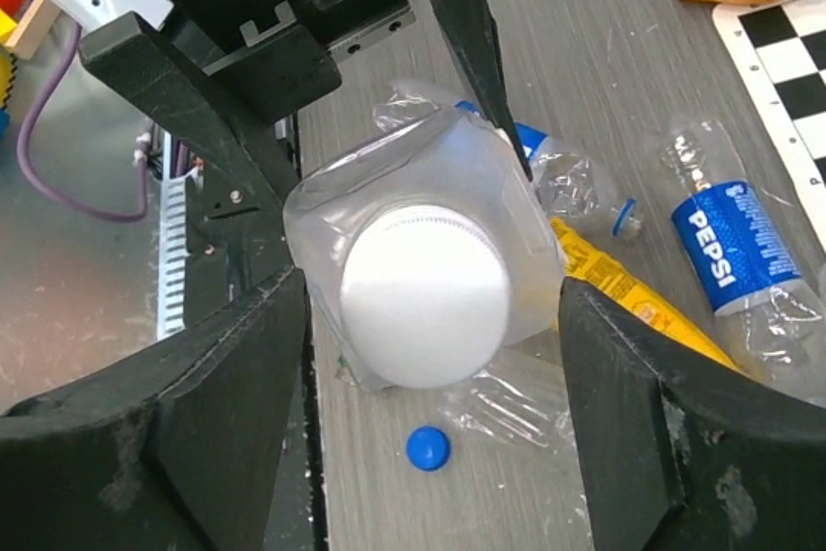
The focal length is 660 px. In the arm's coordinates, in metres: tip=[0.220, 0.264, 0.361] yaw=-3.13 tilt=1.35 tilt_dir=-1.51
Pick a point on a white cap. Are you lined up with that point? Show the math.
White cap: at (426, 277)
Spot straight below the gripper: (428, 288)
Error right in the picture ≈ 0.001 m
Error up in the picture ≈ 0.001 m
Picture right, in the arm's axes = (cos(yaw), sin(yaw)) = (cos(-3.13), sin(-3.13)) = (-1.000, -0.012)
Picture up, in the arm's axes = (-sin(yaw), cos(yaw)) = (0.012, -1.000)
Move = error right × picture right + error up × picture up = 0.001 × (-1.000, -0.012) + 0.001 × (0.012, -1.000) = (-0.001, -0.001) m
Goal = tip + move = (0.220, 0.264) + (-0.001, -0.001) = (0.219, 0.263) m
Distance to move = √((-0.001)² + (-0.001)²) = 0.001 m
Lined up (within 0.02 m)? 0.001 < 0.02, so yes
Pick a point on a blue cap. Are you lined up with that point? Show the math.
Blue cap: at (426, 441)
Spot straight below the gripper: (428, 288)
Error right in the picture ≈ -0.074 m
Error up in the picture ≈ 0.010 m (as if seen from straight overhead; perspective puts the point's pixel below the landing spot)
Picture right, in the arm's axes = (cos(yaw), sin(yaw)) = (cos(-3.13), sin(-3.13)) = (-1.000, -0.012)
Picture up, in the arm's axes = (-sin(yaw), cos(yaw)) = (0.012, -1.000)
Move = error right × picture right + error up × picture up = -0.074 × (-1.000, -0.012) + 0.010 × (0.012, -1.000) = (0.074, -0.009) m
Goal = tip + move = (0.220, 0.264) + (0.074, -0.009) = (0.294, 0.255) m
Distance to move = √(0.074² + (-0.009)²) = 0.075 m
Lined up (within 0.02 m)? 0.075 ≥ 0.02, so no
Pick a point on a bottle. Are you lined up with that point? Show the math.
Bottle: at (773, 327)
Spot straight below the gripper: (428, 288)
Error right in the picture ≈ 0.158 m
Error up in the picture ≈ 0.068 m (as if seen from straight overhead; perspective puts the point's pixel below the landing spot)
Picture right, in the arm's axes = (cos(yaw), sin(yaw)) = (cos(-3.13), sin(-3.13)) = (-1.000, -0.012)
Picture up, in the arm's axes = (-sin(yaw), cos(yaw)) = (0.012, -1.000)
Move = error right × picture right + error up × picture up = 0.158 × (-1.000, -0.012) + 0.068 × (0.012, -1.000) = (-0.157, -0.070) m
Goal = tip + move = (0.220, 0.264) + (-0.157, -0.070) = (0.063, 0.194) m
Distance to move = √((-0.157)² + (-0.070)²) = 0.172 m
Lined up (within 0.02 m)? 0.172 ≥ 0.02, so no
